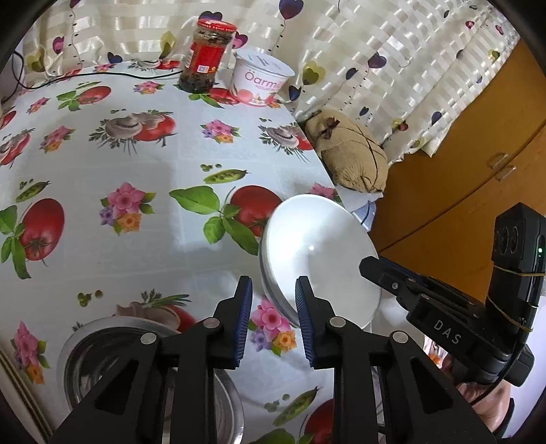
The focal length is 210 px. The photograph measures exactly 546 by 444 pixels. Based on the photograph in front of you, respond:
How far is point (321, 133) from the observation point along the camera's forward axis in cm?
52.3

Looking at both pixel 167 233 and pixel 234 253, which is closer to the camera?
pixel 167 233

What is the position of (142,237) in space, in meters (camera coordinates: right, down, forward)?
(-0.113, 0.007, 0.159)

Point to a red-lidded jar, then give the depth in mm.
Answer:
(205, 54), 229 mm

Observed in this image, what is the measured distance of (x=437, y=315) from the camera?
0.257 ft

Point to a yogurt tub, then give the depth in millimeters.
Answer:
(259,82), 292 millimeters

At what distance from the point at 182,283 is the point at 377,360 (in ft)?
0.493

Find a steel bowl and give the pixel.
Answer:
(102, 369)

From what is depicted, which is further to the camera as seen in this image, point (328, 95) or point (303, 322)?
point (328, 95)

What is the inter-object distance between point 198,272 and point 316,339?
0.127 m

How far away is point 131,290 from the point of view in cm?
13.6

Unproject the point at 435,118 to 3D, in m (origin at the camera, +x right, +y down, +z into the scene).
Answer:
(0.579, -0.391, 0.492)

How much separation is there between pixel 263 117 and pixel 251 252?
25.6cm

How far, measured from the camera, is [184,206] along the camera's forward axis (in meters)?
0.191

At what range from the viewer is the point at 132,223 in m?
0.160

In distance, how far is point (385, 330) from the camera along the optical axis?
0.691 feet

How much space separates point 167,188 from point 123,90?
24.1 cm

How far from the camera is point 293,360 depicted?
6.53 inches

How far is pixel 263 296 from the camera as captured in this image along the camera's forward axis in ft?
0.607

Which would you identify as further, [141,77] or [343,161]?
[343,161]
